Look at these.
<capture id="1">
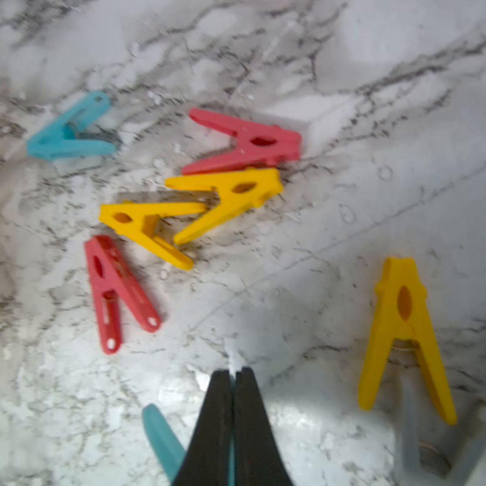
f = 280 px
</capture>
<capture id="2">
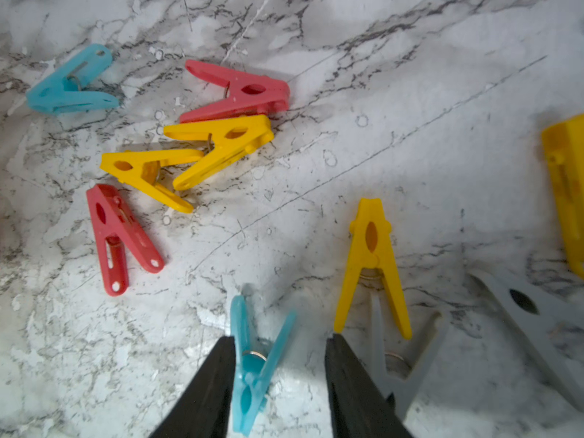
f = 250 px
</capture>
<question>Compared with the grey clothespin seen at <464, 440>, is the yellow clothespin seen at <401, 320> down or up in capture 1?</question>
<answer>up</answer>
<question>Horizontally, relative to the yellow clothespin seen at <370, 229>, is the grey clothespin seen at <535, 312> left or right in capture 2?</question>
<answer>right</answer>
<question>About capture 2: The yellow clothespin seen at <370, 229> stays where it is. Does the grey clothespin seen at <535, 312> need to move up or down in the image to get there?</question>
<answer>up</answer>
